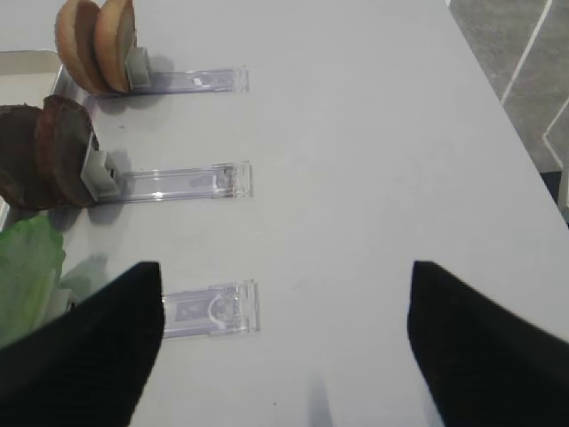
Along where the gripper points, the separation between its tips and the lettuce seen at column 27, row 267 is 13.6 centimeters.
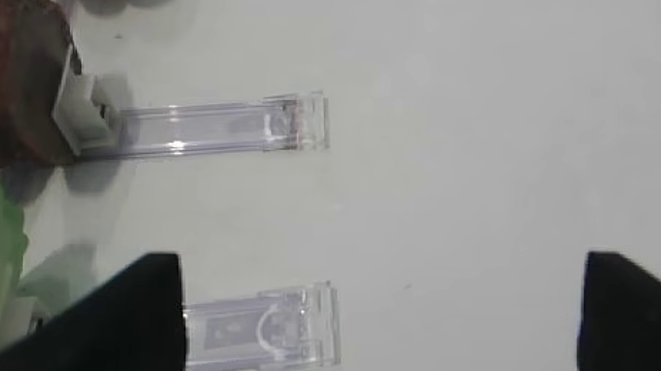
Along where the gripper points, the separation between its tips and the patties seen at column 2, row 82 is 20.5 centimeters.
